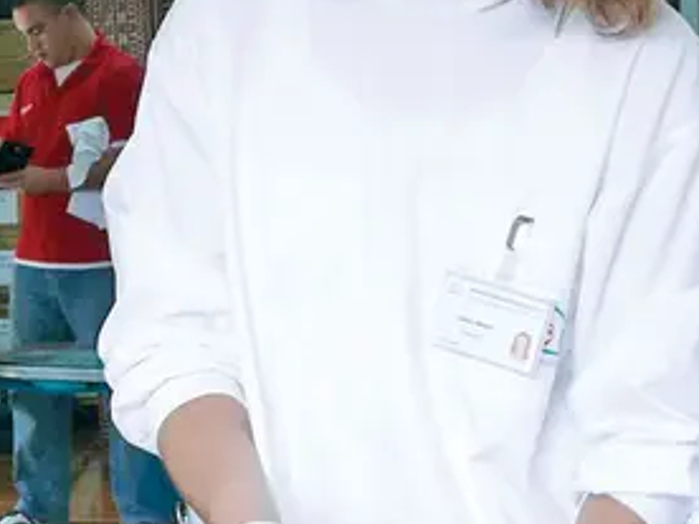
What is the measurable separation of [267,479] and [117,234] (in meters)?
0.24

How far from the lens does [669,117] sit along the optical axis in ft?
4.41

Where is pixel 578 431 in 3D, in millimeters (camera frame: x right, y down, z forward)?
(160, 121, 1354)

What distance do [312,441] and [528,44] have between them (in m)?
0.33

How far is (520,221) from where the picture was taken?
134 cm

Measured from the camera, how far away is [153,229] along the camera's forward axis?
1.45 m

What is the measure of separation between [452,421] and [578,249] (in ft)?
0.49

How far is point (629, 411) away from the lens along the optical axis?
130 centimetres

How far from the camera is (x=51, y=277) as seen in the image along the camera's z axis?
5.28m

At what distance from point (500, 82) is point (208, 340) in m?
0.30

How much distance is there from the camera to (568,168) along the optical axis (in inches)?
52.8

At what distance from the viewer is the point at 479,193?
1.35 m

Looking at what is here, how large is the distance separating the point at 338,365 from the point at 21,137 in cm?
423

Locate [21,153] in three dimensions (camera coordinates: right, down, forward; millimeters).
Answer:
(-970, -326, 5419)

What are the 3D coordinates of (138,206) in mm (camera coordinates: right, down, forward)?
(-168, -45, 1464)

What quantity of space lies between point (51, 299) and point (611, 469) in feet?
13.6

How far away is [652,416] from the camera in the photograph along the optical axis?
130cm

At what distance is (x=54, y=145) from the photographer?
5.36 metres
